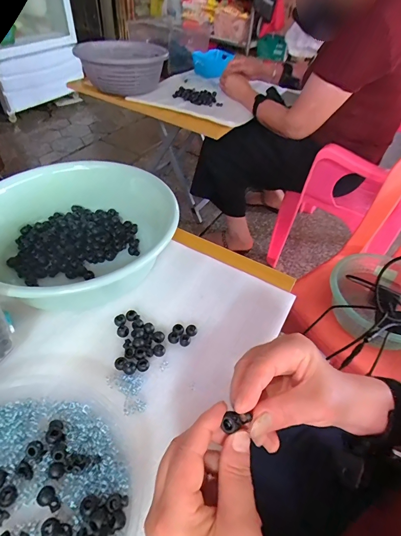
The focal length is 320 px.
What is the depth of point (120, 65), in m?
1.072
